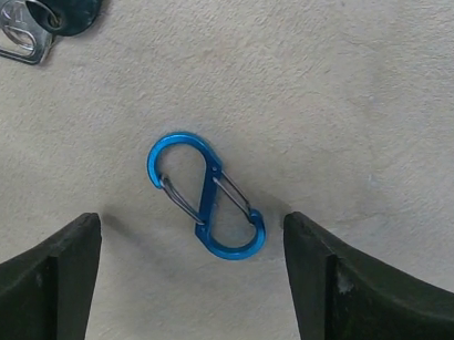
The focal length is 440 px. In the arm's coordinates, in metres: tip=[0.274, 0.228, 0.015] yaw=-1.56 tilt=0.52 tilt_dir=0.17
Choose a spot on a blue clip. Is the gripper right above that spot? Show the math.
Blue clip: at (215, 176)
Spot straight below the gripper: (191, 216)
Offset right in the image ≈ 0.008 m
Offset up in the image ≈ 0.016 m
Image right, in the arm's axes = (cos(yaw), sin(yaw)) = (cos(-1.56), sin(-1.56)) = (0.011, -1.000)
Image up, in the arm's axes = (-sin(yaw), cos(yaw)) = (1.000, 0.011)
Move = offset right * image right + offset up * image up = 0.008 * (0.011, -1.000) + 0.016 * (1.000, 0.011) = (0.016, -0.008) m
Goal = tip + move = (0.274, 0.228) + (0.016, -0.008) = (0.290, 0.220) m
Distance to move = sqrt(0.016^2 + (-0.008)^2) = 0.018 m
Lined up (within 0.02 m)? 0.018 < 0.02, so yes
